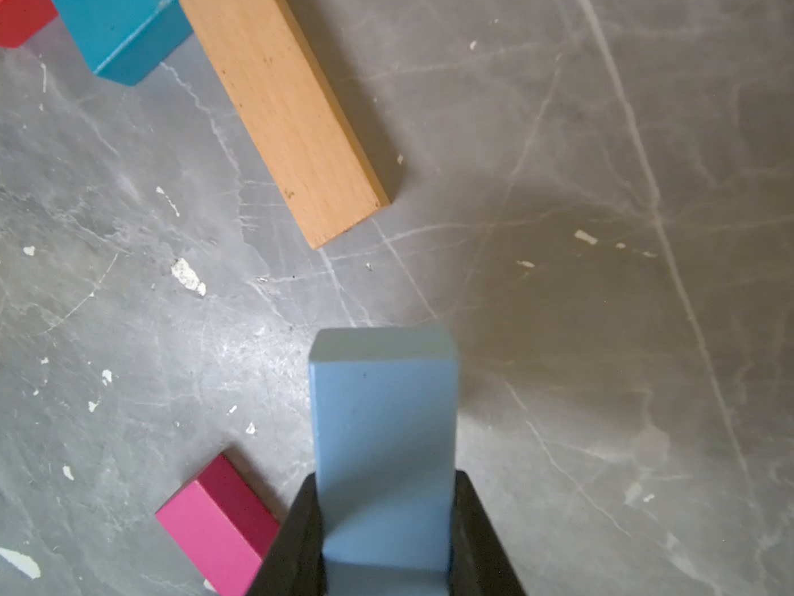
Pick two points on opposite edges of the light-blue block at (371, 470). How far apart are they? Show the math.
Real size ≈ 2.9 cm
Opposite edges: (316, 472), (454, 469)
Size in the image = √((454 - 316)² + (472 - 469)²) = 138 px
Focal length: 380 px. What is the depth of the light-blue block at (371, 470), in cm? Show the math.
Depth = focal length · real size / size in the image = 380 · 2.9 / 138 = 8.0 cm
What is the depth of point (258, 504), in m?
0.152
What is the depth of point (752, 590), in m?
0.119
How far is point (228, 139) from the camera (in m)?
0.129
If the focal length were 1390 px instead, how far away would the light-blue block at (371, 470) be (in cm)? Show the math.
Depth = focal length · real size / size in the image = 1390 · 2.9 / 138 = 29.2 cm
